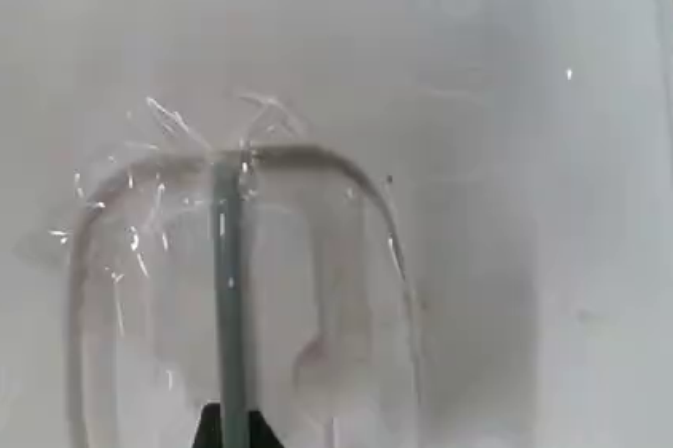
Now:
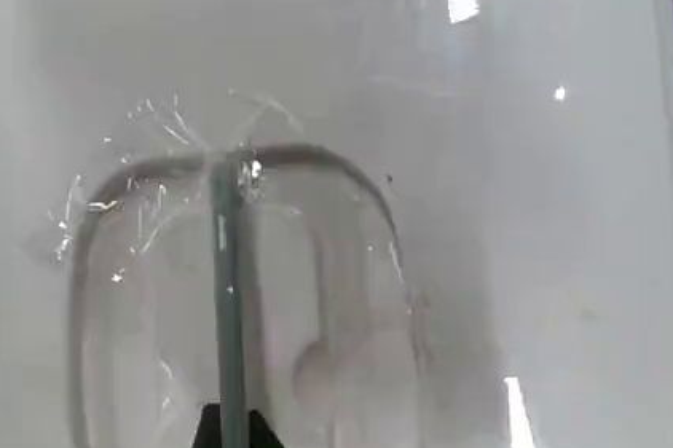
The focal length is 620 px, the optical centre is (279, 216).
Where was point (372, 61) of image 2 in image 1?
out of view
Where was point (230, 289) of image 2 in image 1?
moved
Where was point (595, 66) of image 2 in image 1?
out of view
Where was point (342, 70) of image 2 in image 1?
out of view
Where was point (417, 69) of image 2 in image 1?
out of view
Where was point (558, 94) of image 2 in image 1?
out of view
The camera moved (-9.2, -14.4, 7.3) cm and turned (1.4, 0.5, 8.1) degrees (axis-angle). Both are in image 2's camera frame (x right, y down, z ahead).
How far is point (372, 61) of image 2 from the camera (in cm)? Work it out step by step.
Same point in image 1: out of view, so can't triangulate
Estimated depth: about 21.1 cm
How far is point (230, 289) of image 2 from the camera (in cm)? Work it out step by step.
Same point in image 1: it moved, so can't triangulate
Estimated depth: about 20.5 cm
